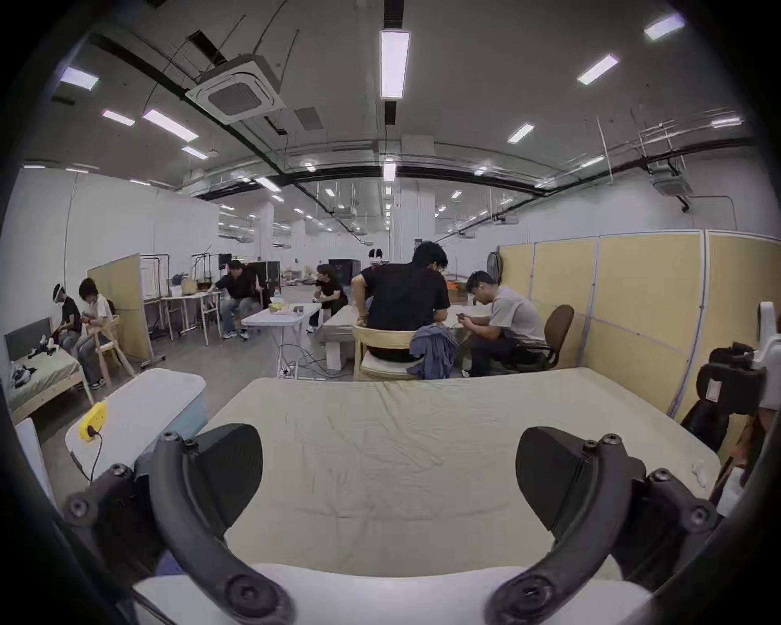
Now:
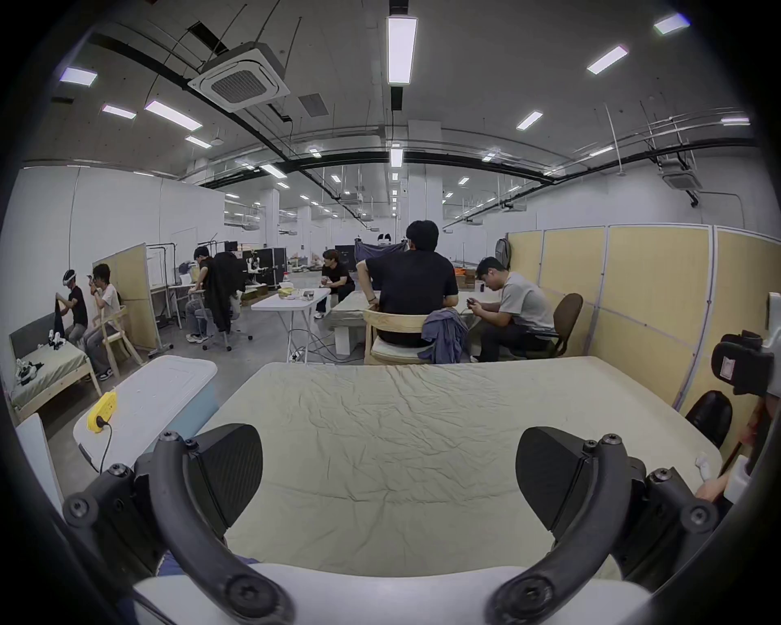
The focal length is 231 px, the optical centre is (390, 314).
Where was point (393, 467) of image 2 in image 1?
[378, 484]
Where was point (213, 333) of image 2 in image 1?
[204, 346]
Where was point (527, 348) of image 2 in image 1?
[518, 361]
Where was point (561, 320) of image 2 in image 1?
[553, 332]
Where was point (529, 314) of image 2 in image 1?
[519, 327]
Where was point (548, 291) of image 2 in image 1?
[539, 304]
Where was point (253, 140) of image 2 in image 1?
[248, 153]
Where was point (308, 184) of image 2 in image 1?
[302, 197]
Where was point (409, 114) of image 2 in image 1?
[403, 128]
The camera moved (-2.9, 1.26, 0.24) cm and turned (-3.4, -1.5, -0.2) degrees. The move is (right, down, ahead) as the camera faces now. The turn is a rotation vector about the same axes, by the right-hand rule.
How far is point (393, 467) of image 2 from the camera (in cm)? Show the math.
Match in image 1: (378, 484)
Lens distortion: too large to triangulate
Depth ≈ 53.9 cm
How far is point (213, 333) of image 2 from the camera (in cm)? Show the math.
Match in image 1: (204, 346)
Lens distortion: too large to triangulate
Depth ≈ 286.3 cm
